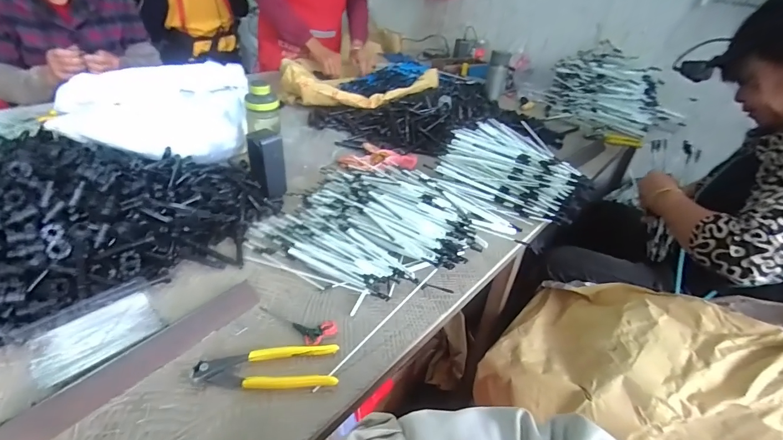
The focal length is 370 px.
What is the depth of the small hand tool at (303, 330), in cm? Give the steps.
Opposite edges: (260, 310), (337, 325)
Real span across the line of sight ≈ 10.4 cm
Apparent span = √((337 - 260)² + (325 - 310)²) = 78 px
Depth = focal length · real span / apparent span = 370 · 10.4 / 78 = 49.3 cm
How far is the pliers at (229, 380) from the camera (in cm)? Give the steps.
Opposite edges: (196, 381), (330, 375)
Real span across the line of sight ≈ 16.0 cm
Apparent span = √((330 - 196)² + (381 - 375)²) = 134 px
Depth = focal length · real span / apparent span = 370 · 16.0 / 134 = 44.2 cm
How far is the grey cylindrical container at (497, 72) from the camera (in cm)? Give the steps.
Opposite edges: (502, 50), (492, 100)
Real span across the line of sight ≈ 19.7 cm
Apparent span = √((502 - 492)² + (100 - 50)²) = 51 px
Depth = focal length · real span / apparent span = 370 · 19.7 / 51 = 142.9 cm
